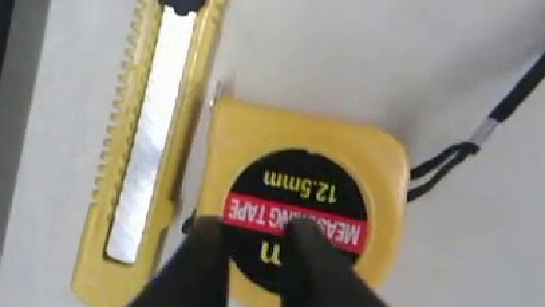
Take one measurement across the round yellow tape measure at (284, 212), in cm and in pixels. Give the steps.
True size: about 5.7 cm
Edge pixels: (199, 198), (400, 231)
Size in the image = sqrt((400 - 199)^2 + (231 - 198)^2) = 204 px
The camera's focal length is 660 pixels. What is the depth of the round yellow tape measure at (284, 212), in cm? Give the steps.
Distance = focal length * true size / size in the image = 660 * 5.7 / 204 = 18.4 cm
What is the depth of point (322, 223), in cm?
18.5
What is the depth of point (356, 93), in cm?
20.4
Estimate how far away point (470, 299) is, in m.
0.21
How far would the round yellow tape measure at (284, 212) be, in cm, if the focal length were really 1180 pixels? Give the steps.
Distance = focal length * true size / size in the image = 1180 * 5.7 / 204 = 33.0 cm
